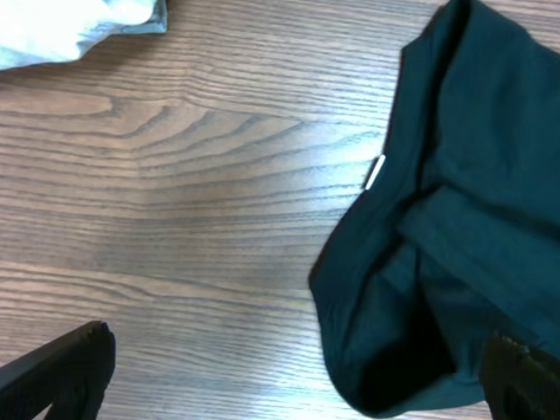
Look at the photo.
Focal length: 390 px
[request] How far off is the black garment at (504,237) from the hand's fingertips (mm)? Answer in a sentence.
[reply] Measured from the fingertips, the black garment at (504,237) is 236 millimeters away.
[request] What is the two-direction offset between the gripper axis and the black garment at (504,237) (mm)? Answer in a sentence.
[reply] To line the gripper up with the black garment at (504,237) in its own frame, it should move 149 millimeters right and 68 millimeters down.
